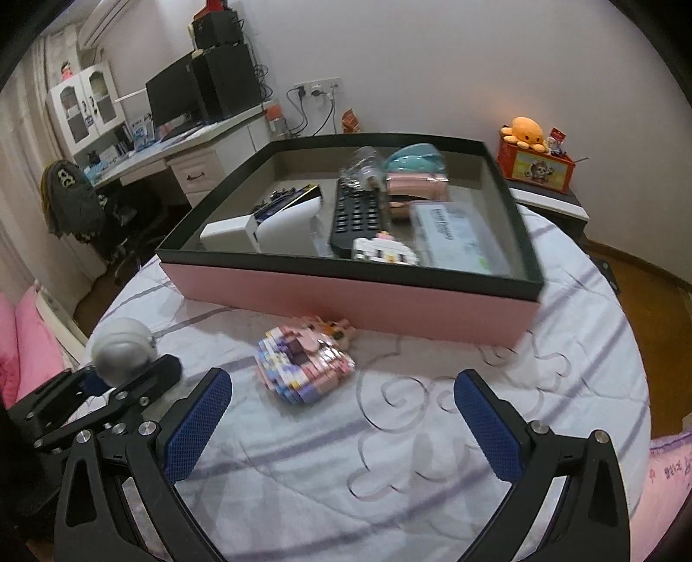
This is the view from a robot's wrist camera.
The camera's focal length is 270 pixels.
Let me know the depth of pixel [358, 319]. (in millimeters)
167 millimeters.
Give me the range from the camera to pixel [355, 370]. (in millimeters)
158 millimeters.
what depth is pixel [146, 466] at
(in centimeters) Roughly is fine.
5 centimeters.
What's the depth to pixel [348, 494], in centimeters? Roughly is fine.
11 centimeters.
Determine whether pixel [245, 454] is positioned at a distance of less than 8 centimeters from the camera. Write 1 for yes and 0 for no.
0
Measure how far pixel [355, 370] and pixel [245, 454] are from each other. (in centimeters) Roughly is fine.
9 centimeters.
